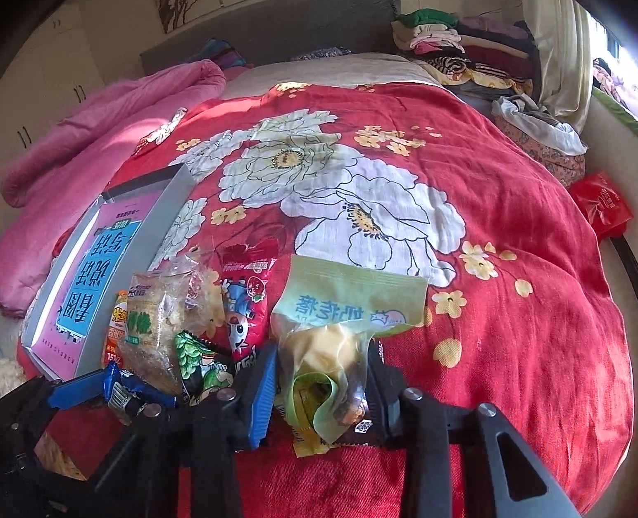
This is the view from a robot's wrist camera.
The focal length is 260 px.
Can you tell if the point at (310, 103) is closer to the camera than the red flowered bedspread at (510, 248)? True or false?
false
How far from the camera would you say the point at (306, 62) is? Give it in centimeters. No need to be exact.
Somewhere near 110 centimeters.
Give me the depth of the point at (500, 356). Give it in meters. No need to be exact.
I'd say 0.11 meters.
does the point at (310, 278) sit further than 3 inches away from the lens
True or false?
true
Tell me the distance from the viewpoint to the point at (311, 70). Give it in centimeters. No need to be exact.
Roughly 84 centimeters.
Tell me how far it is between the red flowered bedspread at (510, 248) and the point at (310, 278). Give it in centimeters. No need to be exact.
Best guess: 17 centimeters.
